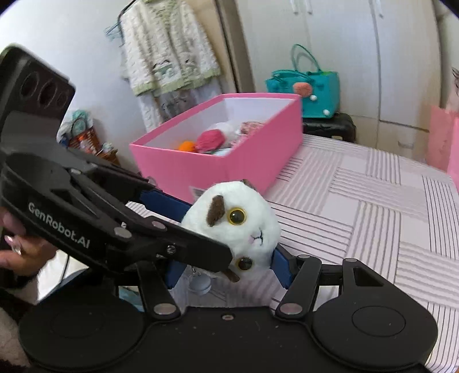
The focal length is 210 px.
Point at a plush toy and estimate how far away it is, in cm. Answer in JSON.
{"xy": [230, 213], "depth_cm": 12.0}
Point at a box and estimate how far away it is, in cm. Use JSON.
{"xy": [257, 159], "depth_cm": 28.6}
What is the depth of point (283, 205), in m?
0.306
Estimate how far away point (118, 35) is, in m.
1.015
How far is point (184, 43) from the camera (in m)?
1.015
